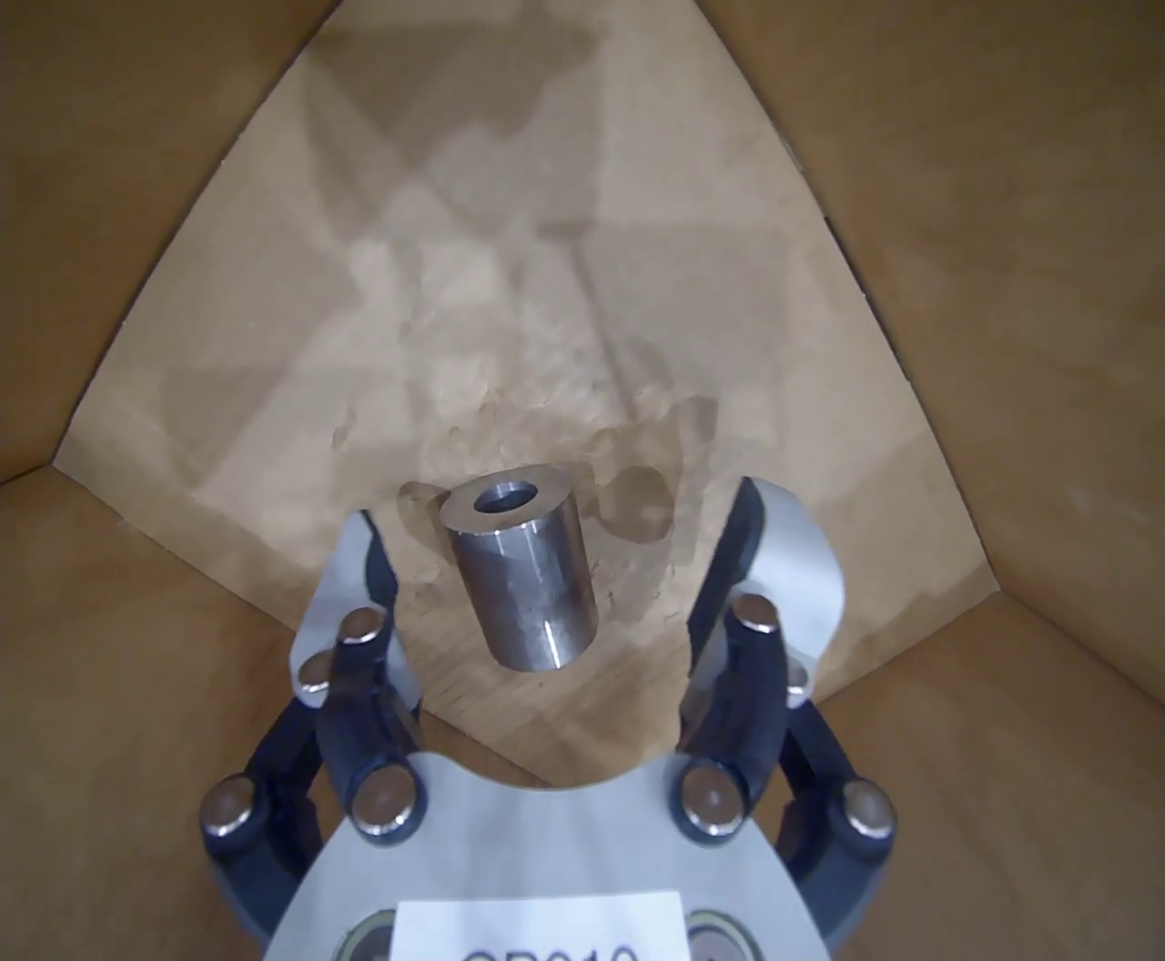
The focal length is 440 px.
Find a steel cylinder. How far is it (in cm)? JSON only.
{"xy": [515, 535], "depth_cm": 11.3}
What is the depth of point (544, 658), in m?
0.128
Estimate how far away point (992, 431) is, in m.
0.123
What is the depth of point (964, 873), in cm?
12.0
